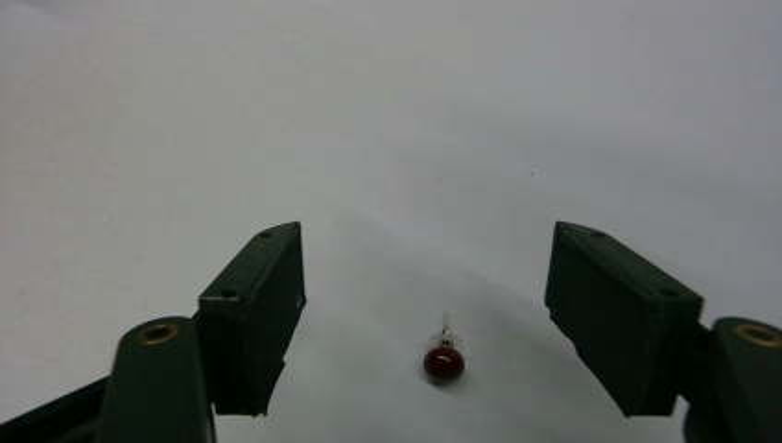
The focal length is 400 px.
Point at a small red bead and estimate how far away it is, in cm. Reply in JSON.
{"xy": [443, 360], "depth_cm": 11.4}
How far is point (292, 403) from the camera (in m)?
0.116
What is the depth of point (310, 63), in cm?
18.7
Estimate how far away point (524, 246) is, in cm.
13.6
